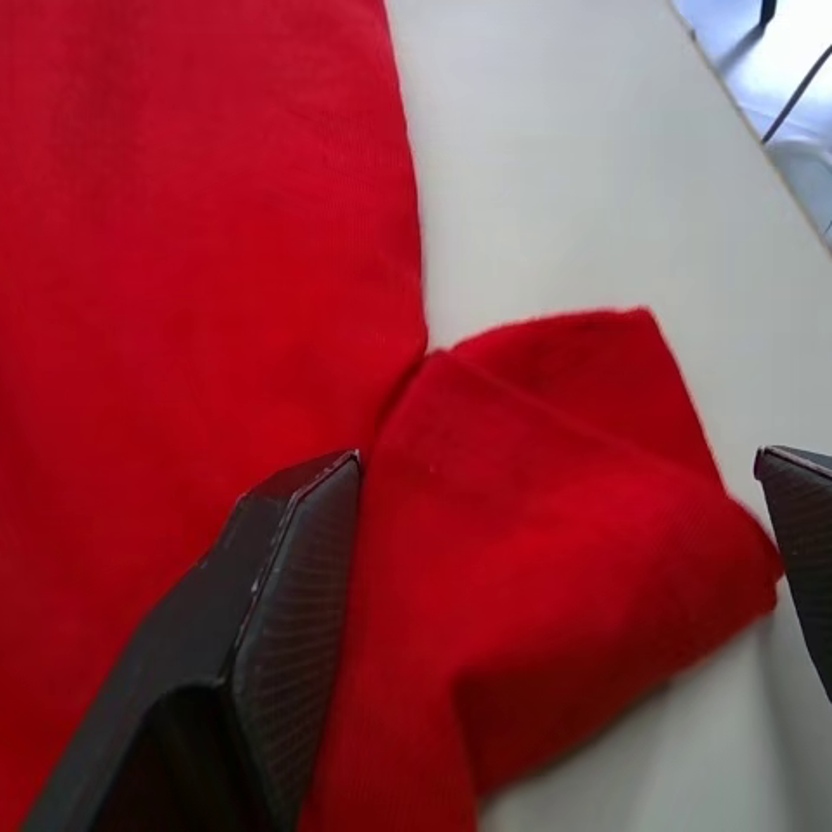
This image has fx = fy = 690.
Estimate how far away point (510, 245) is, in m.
0.14
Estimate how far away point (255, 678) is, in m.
0.06
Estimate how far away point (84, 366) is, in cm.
10.5
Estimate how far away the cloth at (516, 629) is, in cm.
9.7
